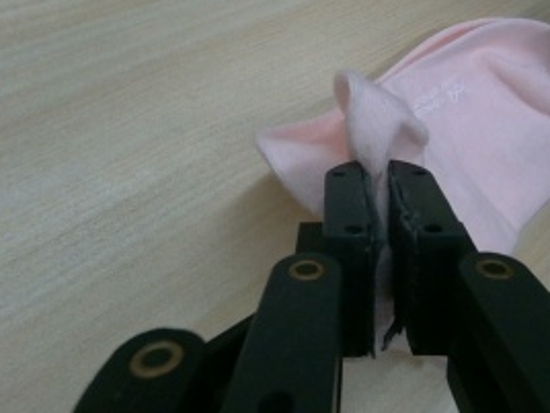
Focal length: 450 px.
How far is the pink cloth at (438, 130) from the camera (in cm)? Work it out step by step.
True span ≈ 8.3 cm
Edge pixels: (392, 68), (516, 234)
Span in pixels = √((516 − 392)² + (234 − 68)²) = 207 px
Depth = focal length × true span ÷ span in pixels = 450 × 8.3 ÷ 207 = 18.0 cm
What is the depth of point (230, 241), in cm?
14.0
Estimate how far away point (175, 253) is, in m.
0.133
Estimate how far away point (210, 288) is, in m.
0.132
